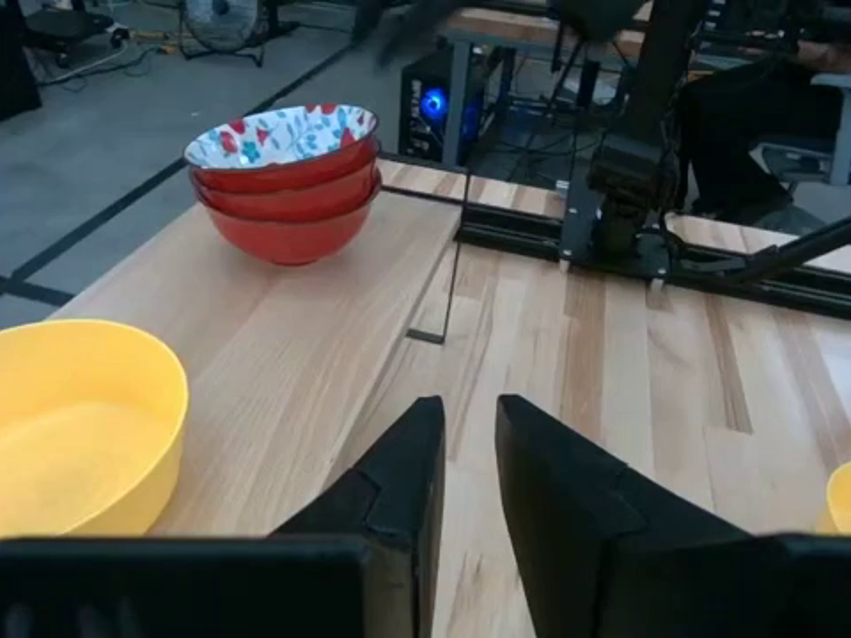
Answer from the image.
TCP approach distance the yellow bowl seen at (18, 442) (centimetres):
12.3
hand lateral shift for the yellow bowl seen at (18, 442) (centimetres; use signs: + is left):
19.0
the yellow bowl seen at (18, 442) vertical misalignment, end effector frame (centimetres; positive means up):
-8.0
